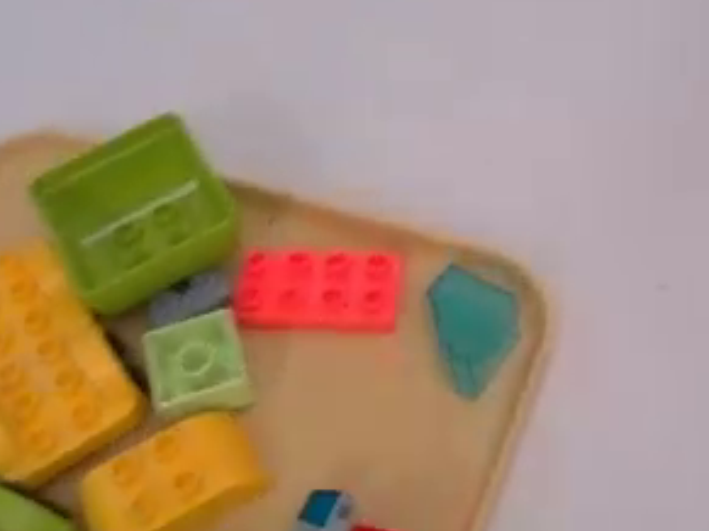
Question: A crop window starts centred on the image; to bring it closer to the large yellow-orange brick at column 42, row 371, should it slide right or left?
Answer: left

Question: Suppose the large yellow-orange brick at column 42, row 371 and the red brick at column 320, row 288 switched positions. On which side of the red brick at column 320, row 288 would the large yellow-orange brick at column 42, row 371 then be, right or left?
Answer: right

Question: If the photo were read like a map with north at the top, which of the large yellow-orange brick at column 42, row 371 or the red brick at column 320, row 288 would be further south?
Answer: the large yellow-orange brick

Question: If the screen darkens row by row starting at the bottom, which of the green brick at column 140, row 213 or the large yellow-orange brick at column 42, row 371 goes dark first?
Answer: the large yellow-orange brick

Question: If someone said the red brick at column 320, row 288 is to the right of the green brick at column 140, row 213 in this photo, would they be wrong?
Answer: no

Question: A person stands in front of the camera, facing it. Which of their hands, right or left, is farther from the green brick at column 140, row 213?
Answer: left

